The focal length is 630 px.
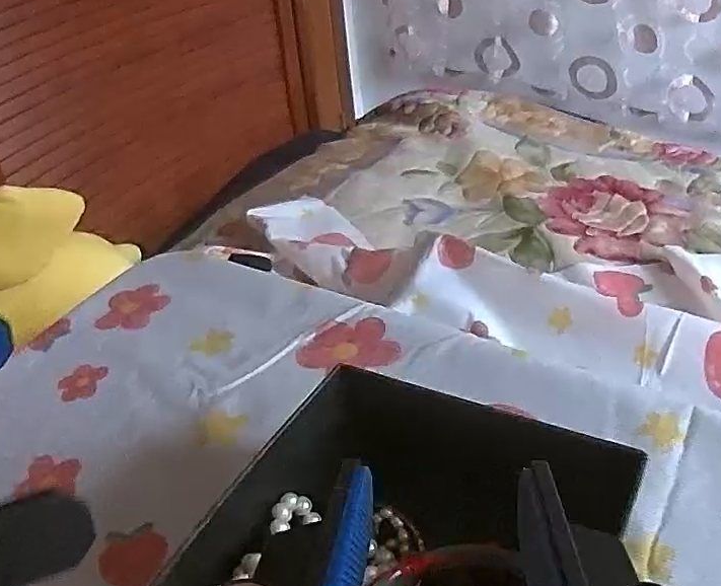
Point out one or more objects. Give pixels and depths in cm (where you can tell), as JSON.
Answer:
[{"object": "white pearl necklace", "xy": [292, 511]}, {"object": "yellow plush toy", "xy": [23, 252], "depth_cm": 62.4}, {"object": "black open box", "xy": [480, 445], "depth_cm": 22.4}]

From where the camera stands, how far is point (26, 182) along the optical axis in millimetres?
813

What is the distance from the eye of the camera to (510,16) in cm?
184.7

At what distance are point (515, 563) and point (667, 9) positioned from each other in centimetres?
184.9

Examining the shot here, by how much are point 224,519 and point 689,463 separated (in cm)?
20.1

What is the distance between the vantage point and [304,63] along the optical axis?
127.5cm

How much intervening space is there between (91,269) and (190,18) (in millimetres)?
545

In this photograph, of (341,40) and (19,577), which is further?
(341,40)

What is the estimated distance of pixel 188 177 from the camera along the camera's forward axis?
3.611ft

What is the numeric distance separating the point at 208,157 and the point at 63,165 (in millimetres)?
318

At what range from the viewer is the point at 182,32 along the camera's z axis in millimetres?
989

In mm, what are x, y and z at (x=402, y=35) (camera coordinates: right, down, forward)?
(127, -912, 2086)

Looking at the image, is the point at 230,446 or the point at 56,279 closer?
the point at 230,446

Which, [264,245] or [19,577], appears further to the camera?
[264,245]

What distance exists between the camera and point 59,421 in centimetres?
33.4

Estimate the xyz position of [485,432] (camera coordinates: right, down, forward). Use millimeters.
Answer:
(45, 51, 221)

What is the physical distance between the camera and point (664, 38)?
1.61 m

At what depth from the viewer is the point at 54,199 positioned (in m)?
0.62
